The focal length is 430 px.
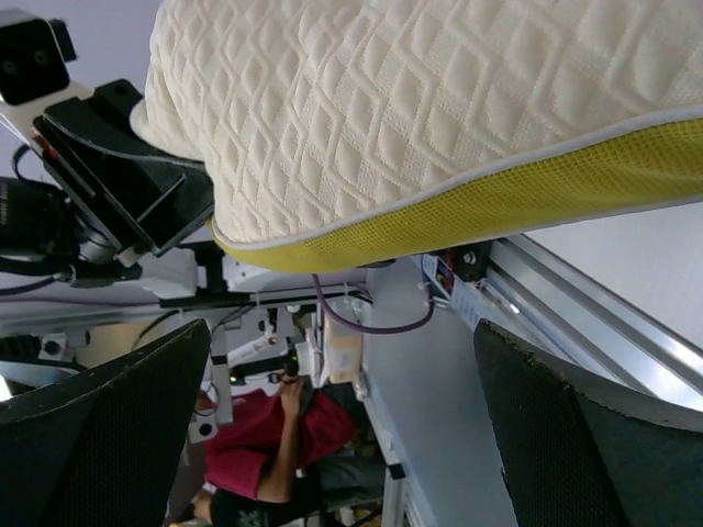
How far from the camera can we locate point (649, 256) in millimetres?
255

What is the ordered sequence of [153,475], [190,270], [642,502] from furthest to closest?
[190,270]
[153,475]
[642,502]

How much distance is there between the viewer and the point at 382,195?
5.73 inches

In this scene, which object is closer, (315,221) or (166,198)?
(315,221)

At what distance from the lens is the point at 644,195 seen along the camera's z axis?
120 millimetres

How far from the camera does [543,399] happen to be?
0.318 ft

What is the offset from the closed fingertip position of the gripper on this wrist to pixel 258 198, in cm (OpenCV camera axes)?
(-3.4, -4.7, 2.7)

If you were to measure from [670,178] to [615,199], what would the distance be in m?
0.01

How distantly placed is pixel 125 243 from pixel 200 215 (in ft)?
0.19

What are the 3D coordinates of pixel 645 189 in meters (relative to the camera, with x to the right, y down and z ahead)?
(0.081, -0.020, 0.117)

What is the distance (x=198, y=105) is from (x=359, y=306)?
29.69 inches

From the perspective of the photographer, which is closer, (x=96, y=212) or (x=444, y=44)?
(x=444, y=44)

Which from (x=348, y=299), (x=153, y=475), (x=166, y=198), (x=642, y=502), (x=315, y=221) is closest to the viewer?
(x=642, y=502)

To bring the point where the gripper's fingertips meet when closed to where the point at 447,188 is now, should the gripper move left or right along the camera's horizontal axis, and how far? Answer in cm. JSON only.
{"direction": "right", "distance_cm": 3.4}

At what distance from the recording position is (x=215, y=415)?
0.83 m

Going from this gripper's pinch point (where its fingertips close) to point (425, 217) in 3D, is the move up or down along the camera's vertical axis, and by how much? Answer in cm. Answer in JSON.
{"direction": "up", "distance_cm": 3.6}

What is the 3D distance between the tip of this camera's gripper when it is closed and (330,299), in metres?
0.72

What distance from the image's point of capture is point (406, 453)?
725 millimetres

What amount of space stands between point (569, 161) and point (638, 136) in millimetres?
16

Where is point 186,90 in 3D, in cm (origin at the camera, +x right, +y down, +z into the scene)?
(-7.1, -7.5, 18.6)

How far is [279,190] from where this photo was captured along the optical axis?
170 millimetres

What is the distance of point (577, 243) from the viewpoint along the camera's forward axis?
310 mm

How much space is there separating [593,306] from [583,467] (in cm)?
25.3

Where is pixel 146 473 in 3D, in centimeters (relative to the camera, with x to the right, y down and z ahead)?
(-4.9, 5.1, 10.3)

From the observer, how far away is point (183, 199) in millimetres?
245

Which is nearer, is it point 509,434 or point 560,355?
point 509,434

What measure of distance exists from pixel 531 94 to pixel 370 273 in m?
0.72
